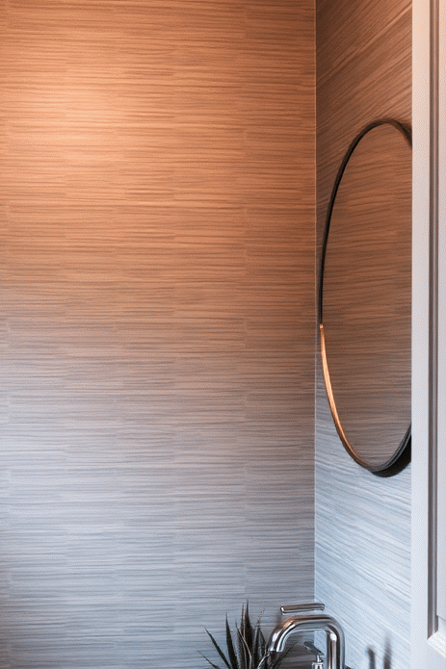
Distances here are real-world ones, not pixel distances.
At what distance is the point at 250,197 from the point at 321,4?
1.71ft

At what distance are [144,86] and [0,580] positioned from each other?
52.6 inches

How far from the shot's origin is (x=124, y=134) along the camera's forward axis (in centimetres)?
266

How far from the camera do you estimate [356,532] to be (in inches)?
93.1

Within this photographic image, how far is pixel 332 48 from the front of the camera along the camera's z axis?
263 cm

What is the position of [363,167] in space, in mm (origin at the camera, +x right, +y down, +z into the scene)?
(311, -368, 2350)

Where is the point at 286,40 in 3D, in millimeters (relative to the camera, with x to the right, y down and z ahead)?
(161, -767, 2783)

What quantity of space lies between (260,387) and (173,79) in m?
0.83

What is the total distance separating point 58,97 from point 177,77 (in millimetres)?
317

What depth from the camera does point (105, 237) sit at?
2.63m

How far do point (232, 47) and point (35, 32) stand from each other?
20.3 inches

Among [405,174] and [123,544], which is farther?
[123,544]

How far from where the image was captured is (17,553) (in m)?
2.51

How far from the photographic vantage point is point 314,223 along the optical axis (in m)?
2.76

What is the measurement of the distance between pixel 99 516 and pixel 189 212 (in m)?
0.83

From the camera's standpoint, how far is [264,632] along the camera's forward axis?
2.63m

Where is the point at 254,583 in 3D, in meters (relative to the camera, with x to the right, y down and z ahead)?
(0.09, 0.67, 2.65)

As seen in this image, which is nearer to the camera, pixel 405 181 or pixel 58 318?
pixel 405 181

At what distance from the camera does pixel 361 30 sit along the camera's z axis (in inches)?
95.0

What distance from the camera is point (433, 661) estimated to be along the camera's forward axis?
1.21 m

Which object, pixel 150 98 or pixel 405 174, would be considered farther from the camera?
pixel 150 98
